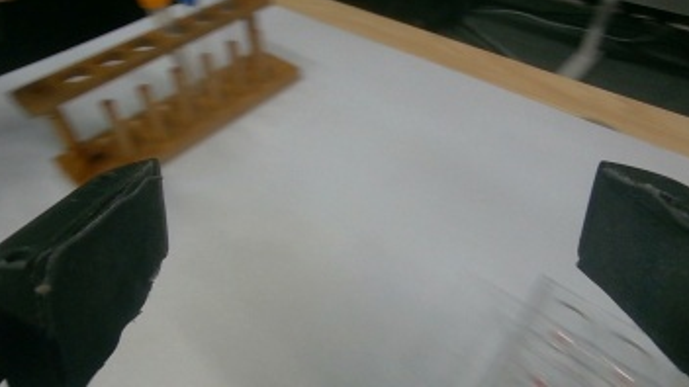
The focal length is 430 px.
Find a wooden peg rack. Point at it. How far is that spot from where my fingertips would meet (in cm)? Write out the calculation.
Where the fingertips would meet: at (361, 176), depth ≈ 11.2 cm
Wooden peg rack: at (175, 122), depth ≈ 39.2 cm
Forward = object depth - fingertip depth = 39.2 - 11.2 = 28.0 cm
Right of the fingertips ≈ -15.0 cm
Down from the fingertips ≈ -3.4 cm
Straight-line distance = √(forward² + right² + down²) = √(28.0² + (-15.0)² + (-3.4)²) = 31.9 cm
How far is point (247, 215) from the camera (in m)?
0.33
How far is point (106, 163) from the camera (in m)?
0.35
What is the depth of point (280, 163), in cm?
37.2
